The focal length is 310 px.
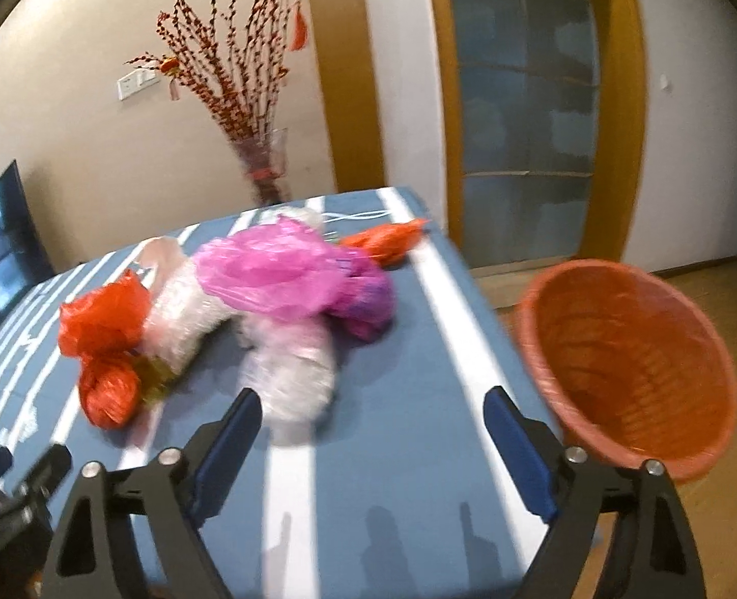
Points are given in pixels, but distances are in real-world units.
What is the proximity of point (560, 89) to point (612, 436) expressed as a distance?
1.477 m

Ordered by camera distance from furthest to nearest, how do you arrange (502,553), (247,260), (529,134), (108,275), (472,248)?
(472,248)
(529,134)
(108,275)
(247,260)
(502,553)

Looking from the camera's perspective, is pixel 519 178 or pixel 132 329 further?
pixel 519 178

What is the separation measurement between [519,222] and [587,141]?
0.618m

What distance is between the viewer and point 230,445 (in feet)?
0.263

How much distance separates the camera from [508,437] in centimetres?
8.6

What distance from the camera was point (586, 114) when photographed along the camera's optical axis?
3.536 feet

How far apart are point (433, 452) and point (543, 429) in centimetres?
10.0

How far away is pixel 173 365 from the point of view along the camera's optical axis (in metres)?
0.213

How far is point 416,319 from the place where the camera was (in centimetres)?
26.1

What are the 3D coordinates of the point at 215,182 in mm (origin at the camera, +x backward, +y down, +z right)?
(-899, -392, -509)

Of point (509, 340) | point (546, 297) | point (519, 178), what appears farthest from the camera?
point (519, 178)

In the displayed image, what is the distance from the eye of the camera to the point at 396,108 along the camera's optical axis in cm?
82.6

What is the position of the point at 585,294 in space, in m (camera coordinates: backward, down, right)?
(-0.329, -0.008, 0.276)

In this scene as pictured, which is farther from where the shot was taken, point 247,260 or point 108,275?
point 108,275

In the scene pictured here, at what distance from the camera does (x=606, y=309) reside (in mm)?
329

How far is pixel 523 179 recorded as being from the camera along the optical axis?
1291mm

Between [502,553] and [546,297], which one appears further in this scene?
[546,297]

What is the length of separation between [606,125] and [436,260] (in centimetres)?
154.4

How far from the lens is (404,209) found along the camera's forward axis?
466mm

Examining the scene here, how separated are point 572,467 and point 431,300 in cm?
22.4

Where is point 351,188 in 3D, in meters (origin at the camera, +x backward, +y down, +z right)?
(-0.958, -0.357, -0.055)

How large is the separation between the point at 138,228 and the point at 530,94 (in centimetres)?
172.4
